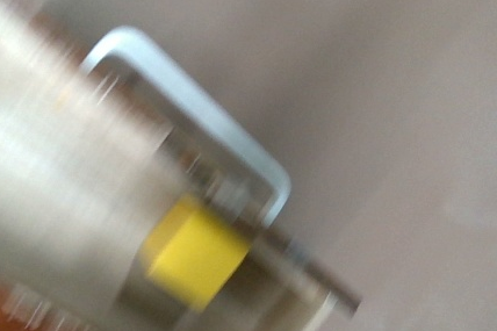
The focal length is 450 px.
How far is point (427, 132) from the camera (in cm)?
53.9
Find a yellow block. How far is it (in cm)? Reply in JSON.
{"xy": [193, 251], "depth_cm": 28.2}
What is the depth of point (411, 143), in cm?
53.5
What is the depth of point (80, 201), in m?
0.304
